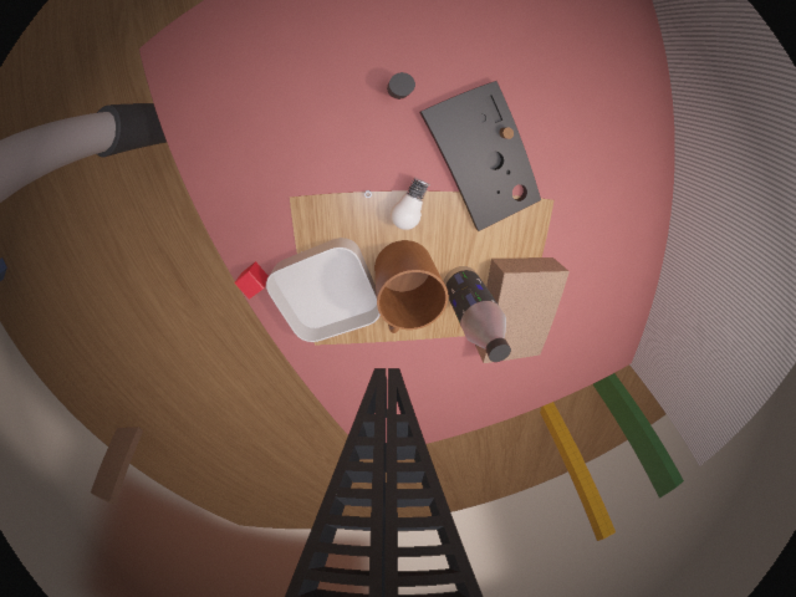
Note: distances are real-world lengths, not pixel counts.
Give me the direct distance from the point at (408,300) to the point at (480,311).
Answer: 5 inches.
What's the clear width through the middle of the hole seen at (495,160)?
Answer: 1 inch.
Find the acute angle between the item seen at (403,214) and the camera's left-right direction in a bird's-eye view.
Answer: 66 degrees.
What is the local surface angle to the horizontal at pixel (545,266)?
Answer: 88 degrees.
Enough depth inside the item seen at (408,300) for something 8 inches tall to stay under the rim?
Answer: No.
